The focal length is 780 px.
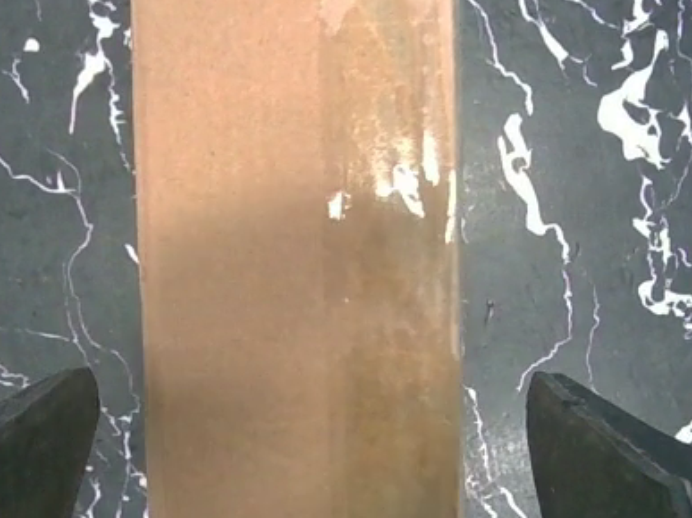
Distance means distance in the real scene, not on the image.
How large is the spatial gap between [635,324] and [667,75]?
10.9 cm

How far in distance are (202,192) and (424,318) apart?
4.8 centimetres

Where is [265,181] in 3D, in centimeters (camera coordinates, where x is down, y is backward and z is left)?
(-1.4, -14.5, 1.5)

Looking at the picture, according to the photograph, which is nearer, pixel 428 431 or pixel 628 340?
pixel 428 431

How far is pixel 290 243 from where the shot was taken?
0.145m

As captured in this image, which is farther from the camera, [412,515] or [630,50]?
[630,50]

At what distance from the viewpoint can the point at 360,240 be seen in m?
0.146

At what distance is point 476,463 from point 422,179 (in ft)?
0.722

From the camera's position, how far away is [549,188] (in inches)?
13.24

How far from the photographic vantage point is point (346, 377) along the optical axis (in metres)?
0.145

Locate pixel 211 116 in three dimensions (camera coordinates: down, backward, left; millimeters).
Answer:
(-26, -145, 25)

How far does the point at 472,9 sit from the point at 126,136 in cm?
15.6

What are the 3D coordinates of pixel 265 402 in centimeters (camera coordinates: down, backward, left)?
(2.7, -14.5, 1.5)

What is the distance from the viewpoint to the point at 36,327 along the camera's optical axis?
325mm

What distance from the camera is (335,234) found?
0.146 m

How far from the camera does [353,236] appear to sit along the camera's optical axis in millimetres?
146

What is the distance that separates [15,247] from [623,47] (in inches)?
10.72

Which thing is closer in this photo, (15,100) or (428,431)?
(428,431)

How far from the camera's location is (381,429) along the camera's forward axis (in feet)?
0.477

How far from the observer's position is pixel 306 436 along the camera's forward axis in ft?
0.477
